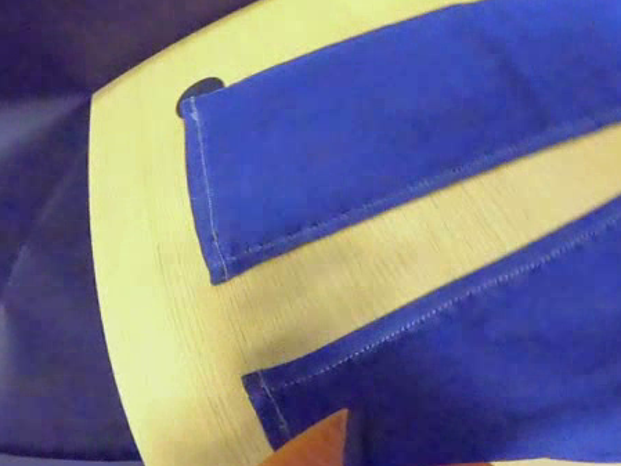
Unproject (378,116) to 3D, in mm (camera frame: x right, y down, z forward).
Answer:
(49, -98, 315)

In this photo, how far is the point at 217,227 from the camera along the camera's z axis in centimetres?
32.2

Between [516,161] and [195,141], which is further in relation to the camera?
[195,141]

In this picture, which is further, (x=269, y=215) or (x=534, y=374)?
(x=269, y=215)

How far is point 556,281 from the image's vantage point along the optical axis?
0.735 feet

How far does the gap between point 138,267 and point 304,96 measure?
0.208m

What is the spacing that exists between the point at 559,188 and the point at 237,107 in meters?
0.271

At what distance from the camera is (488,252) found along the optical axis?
0.808 ft

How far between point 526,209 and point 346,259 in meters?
0.119

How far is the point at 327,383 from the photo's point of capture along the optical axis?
0.248 m

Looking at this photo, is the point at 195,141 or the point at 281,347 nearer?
the point at 281,347

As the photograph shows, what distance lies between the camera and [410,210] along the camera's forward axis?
276 millimetres

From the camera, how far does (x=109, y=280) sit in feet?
1.129

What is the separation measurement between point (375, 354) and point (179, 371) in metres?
0.139

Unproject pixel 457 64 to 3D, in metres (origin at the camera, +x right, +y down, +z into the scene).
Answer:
(0.113, -0.152, 0.312)

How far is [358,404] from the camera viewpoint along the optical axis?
23.7 centimetres

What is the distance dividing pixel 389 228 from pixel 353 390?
0.116 m

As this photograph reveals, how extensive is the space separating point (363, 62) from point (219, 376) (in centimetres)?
29.6

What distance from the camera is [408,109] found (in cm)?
30.8

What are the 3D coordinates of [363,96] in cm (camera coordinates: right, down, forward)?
(3.9, -12.1, 32.8)

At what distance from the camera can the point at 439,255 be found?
25.7cm
